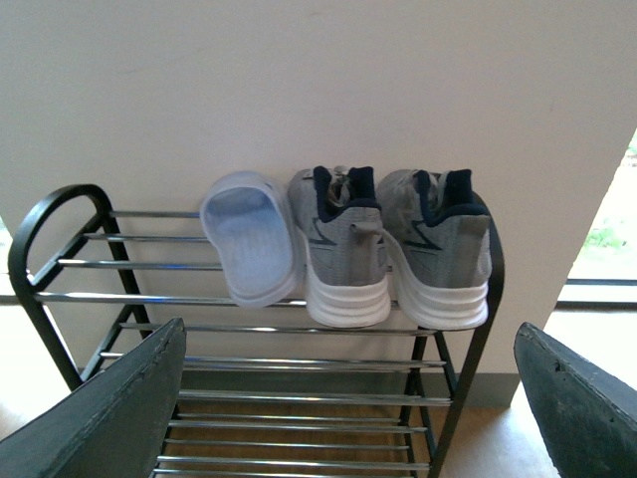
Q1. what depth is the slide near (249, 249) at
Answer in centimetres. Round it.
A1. 43cm

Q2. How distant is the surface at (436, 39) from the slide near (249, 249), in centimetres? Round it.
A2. 32cm

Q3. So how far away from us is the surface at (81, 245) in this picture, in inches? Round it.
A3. 19in

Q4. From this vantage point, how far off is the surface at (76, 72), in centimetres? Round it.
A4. 47cm

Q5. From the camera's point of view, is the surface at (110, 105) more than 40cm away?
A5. yep

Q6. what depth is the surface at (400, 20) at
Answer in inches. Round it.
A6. 18in

